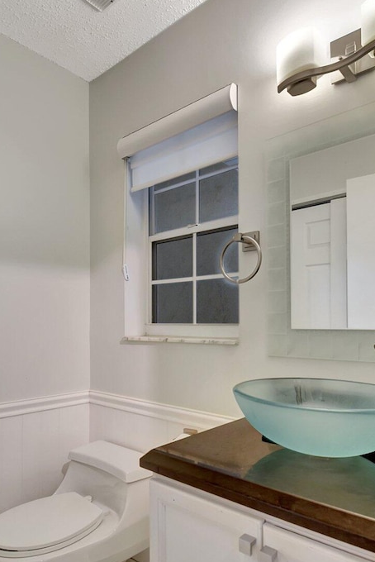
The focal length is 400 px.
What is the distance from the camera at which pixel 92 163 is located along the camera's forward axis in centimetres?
224

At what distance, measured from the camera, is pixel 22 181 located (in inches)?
76.7

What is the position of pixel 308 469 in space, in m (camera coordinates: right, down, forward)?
(0.26, 0.40, 0.82)

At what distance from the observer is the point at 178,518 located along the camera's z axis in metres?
0.88

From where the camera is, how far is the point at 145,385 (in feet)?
6.02

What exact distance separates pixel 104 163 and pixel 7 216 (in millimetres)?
585

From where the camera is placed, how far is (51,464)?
1.93 metres

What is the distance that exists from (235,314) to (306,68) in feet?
2.96

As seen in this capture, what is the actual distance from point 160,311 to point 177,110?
3.04 ft

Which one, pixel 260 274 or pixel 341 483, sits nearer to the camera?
pixel 341 483

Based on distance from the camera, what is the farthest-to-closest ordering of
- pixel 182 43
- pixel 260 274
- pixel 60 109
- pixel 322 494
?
pixel 60 109, pixel 182 43, pixel 260 274, pixel 322 494

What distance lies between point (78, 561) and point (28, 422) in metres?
0.72

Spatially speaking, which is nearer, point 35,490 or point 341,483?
point 341,483

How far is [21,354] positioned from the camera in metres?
1.87

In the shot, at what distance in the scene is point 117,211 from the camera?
207cm

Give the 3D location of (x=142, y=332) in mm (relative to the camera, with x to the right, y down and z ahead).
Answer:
(-233, 269, 2036)

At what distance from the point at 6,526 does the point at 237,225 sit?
146 centimetres

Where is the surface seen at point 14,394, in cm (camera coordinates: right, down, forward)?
(-81, 53, 183)

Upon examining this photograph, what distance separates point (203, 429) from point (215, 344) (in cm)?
34

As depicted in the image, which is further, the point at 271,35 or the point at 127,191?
the point at 127,191

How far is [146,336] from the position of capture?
1.96 meters

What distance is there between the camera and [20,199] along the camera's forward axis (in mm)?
1933

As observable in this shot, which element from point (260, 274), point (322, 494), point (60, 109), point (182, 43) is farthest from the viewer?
point (60, 109)
